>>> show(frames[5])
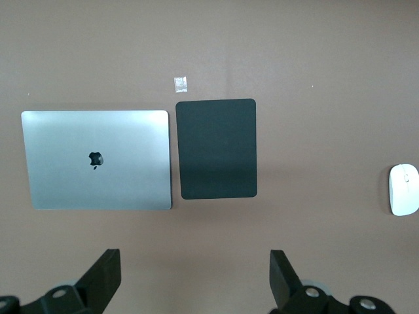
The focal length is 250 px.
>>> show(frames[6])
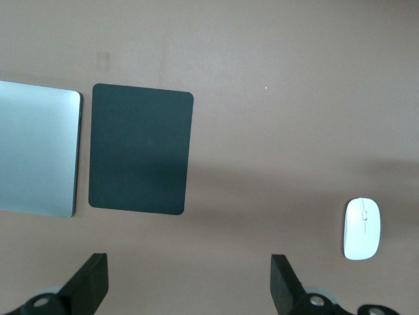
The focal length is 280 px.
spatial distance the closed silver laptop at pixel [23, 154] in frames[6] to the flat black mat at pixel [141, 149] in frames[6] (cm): 19.0
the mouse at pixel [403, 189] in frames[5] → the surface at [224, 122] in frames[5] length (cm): 39.3
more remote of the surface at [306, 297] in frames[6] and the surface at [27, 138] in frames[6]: surface at [27, 138] in frames[6]
